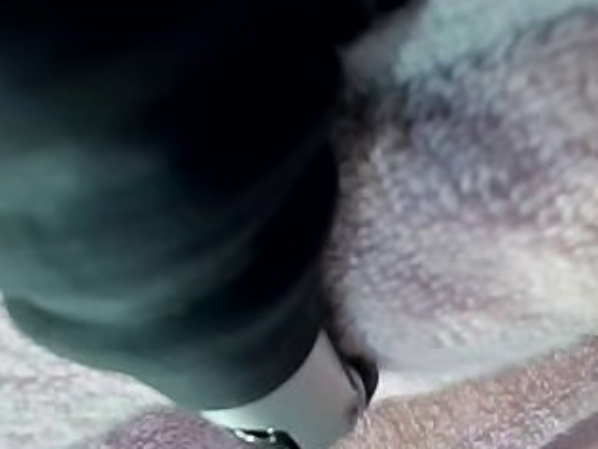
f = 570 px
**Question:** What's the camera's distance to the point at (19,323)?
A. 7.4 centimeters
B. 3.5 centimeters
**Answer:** A. 7.4 centimeters

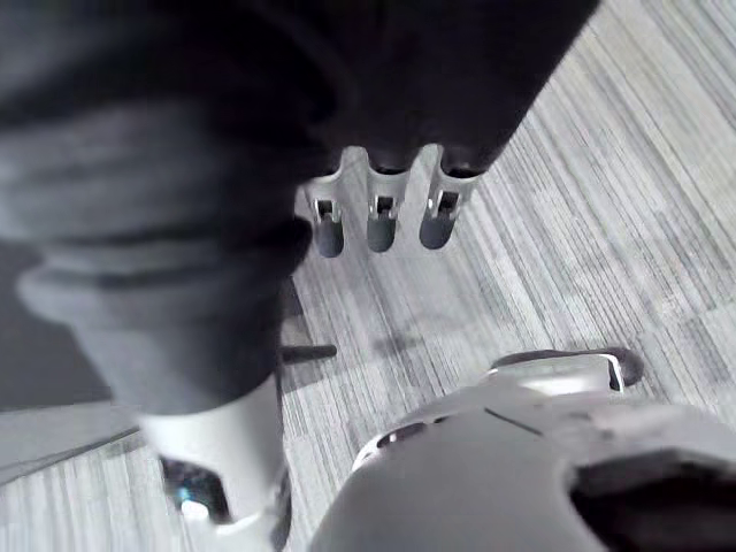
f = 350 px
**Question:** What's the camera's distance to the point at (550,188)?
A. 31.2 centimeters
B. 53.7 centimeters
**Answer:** B. 53.7 centimeters

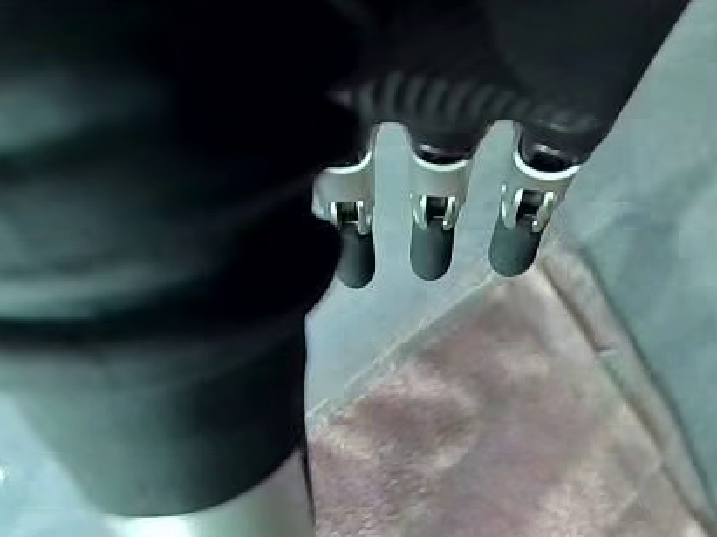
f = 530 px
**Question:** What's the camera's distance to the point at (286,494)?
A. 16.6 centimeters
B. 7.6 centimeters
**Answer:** B. 7.6 centimeters

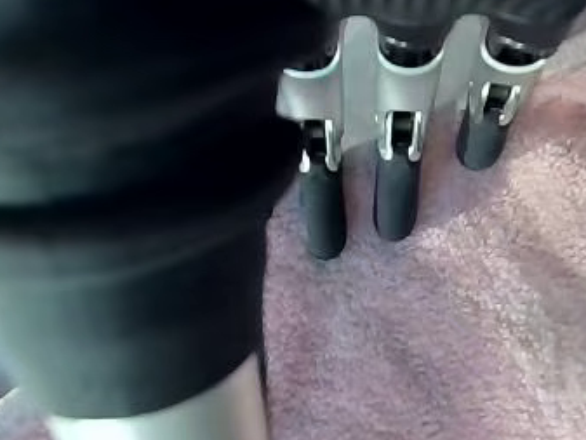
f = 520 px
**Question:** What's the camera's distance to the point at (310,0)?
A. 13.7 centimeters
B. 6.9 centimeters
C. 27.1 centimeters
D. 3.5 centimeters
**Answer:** B. 6.9 centimeters

